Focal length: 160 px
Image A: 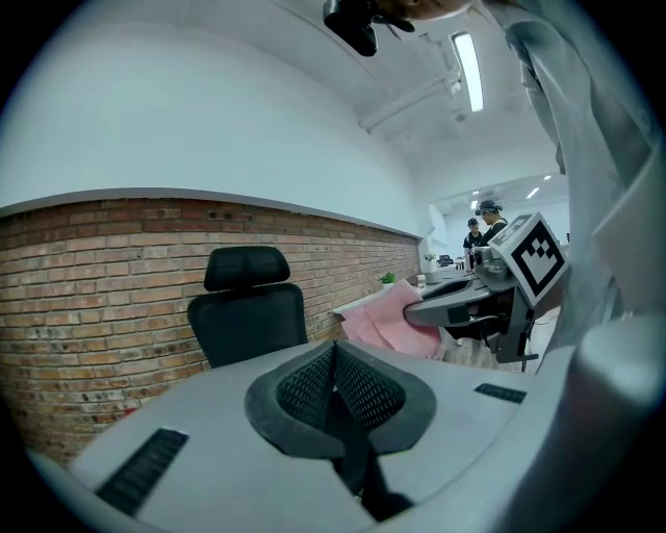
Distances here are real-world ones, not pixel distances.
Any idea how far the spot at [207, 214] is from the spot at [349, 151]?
158.3 cm
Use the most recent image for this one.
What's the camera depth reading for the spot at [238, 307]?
67.5 cm
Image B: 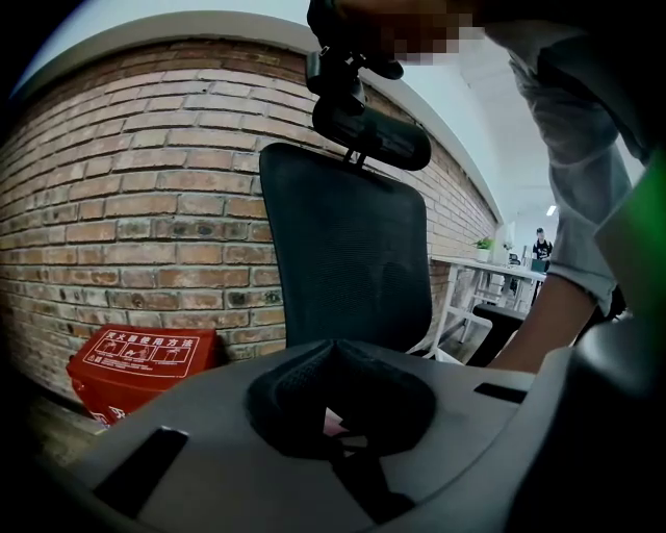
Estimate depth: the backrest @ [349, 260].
35.1 cm
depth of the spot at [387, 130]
33.9 cm
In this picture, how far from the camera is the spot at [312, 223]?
31.6 cm
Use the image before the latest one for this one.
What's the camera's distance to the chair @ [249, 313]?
69.7 cm
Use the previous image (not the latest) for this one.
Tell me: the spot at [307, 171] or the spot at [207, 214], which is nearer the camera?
the spot at [207, 214]
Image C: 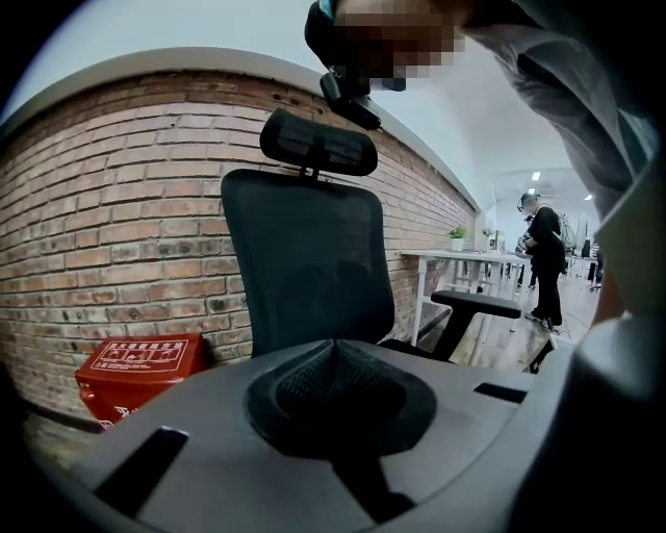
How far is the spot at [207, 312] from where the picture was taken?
42.0 cm
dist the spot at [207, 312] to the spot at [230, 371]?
53.5 cm
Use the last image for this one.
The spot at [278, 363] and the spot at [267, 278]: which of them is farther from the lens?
the spot at [267, 278]
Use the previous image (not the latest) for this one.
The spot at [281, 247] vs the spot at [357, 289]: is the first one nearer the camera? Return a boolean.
true
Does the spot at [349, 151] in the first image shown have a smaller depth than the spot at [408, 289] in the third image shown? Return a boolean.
false
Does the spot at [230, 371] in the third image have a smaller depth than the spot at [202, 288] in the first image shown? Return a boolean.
true
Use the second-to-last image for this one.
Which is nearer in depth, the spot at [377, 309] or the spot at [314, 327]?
the spot at [314, 327]
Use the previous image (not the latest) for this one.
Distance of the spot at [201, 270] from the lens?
34.5 cm
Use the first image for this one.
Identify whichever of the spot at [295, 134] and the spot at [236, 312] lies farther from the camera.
the spot at [295, 134]
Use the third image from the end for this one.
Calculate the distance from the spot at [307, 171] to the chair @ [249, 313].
106.3 cm
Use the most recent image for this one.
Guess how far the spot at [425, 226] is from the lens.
106.3 cm
